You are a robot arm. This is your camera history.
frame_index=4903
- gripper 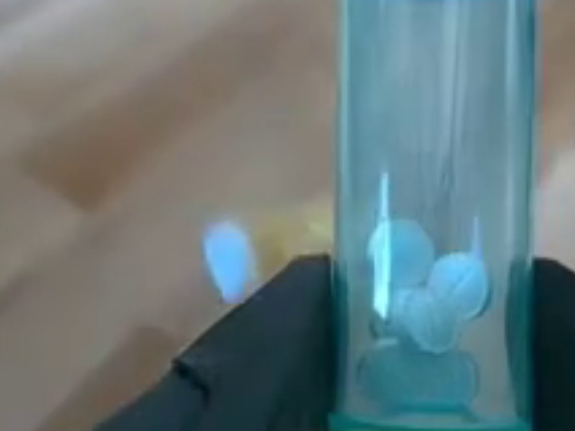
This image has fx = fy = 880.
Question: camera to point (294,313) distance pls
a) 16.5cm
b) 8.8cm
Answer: b

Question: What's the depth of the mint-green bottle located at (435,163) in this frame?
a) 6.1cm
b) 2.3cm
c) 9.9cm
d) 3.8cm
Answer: c

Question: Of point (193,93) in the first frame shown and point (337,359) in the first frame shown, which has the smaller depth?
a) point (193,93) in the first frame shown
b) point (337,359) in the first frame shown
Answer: b

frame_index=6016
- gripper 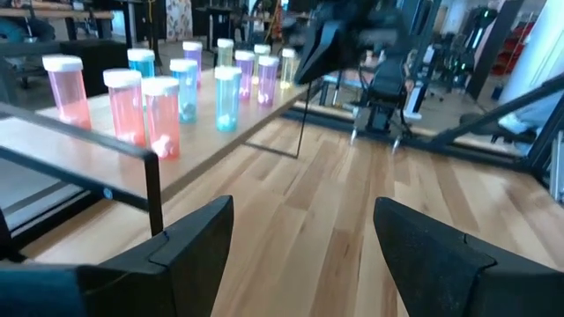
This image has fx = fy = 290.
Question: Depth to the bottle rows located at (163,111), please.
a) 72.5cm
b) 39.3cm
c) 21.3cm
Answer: c

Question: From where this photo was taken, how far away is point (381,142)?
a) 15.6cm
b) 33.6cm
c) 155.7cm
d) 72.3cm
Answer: d

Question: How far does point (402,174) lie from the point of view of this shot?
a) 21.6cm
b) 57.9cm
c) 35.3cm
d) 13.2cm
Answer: b

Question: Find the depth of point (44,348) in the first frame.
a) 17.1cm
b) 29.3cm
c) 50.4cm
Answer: b

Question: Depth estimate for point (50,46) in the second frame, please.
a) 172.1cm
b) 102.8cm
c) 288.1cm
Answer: c

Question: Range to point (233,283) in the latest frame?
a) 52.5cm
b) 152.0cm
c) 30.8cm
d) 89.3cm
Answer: c

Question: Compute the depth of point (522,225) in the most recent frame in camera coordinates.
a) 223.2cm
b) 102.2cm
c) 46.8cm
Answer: c

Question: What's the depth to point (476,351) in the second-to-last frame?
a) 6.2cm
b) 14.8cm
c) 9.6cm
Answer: c

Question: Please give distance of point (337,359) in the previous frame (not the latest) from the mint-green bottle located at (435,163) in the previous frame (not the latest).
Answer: 2.5cm

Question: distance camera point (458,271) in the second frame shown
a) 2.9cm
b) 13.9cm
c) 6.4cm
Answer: c

